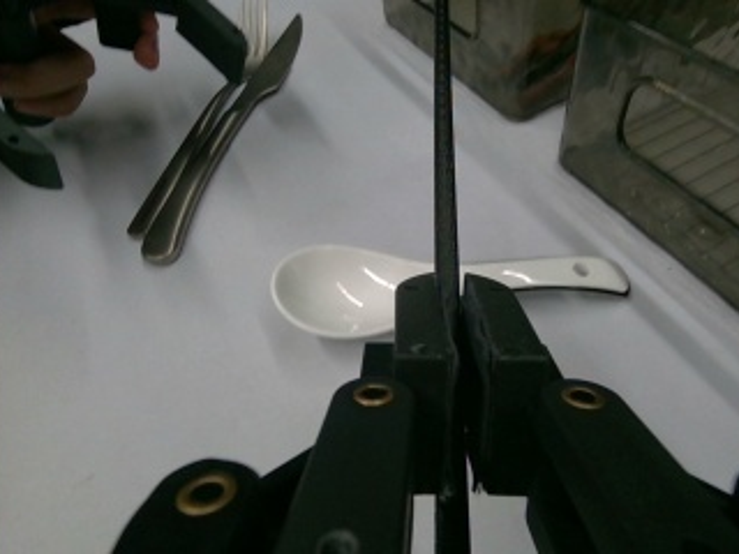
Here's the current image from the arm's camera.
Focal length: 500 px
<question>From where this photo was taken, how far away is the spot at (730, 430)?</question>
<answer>15.1cm</answer>
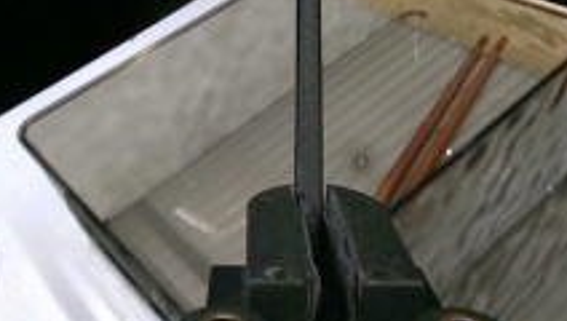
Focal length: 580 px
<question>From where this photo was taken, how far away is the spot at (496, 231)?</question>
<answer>26.0cm</answer>
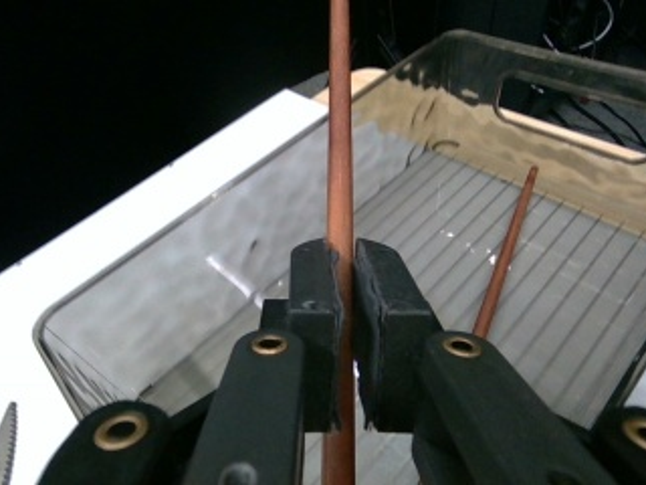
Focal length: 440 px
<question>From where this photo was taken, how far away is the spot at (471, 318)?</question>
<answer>21.6cm</answer>
